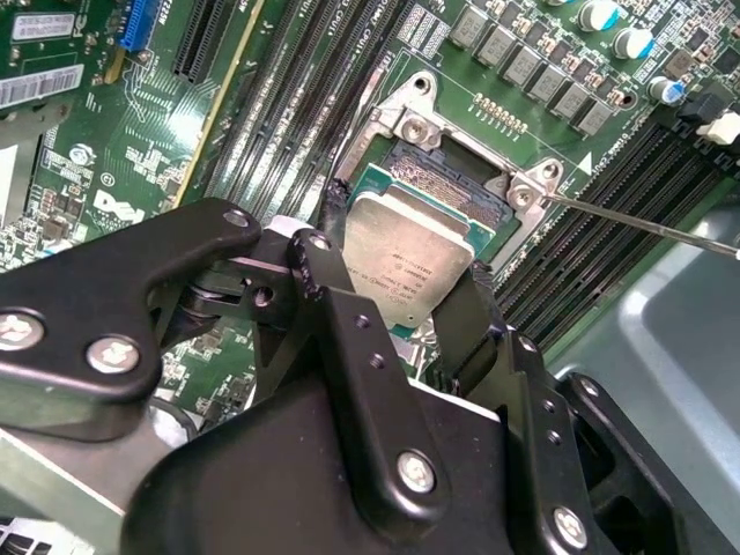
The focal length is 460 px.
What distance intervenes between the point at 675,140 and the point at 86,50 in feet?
0.612

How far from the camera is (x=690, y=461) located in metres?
0.140

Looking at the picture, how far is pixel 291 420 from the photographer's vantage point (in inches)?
2.68

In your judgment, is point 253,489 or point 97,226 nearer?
point 253,489

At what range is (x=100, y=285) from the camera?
70mm

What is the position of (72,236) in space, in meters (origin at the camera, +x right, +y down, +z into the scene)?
(-0.119, -0.016, 0.182)

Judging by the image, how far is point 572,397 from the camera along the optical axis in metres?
0.111

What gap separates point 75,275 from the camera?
6.9 cm

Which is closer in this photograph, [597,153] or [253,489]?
[253,489]

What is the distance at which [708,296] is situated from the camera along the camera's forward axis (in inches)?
6.48

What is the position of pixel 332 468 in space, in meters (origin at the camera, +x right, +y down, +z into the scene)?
(-0.005, 0.027, 0.064)

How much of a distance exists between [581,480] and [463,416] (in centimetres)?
2.3

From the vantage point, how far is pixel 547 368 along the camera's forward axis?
0.211 m

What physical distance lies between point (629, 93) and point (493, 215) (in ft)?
0.196

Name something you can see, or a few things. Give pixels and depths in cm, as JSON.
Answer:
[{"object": "thin metal locking lever", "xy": [648, 226], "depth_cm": 12.3}, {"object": "cpu", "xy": [405, 264], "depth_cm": 14.5}]

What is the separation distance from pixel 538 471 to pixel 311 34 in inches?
5.37

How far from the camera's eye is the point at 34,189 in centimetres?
17.2

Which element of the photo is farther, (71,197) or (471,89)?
(71,197)
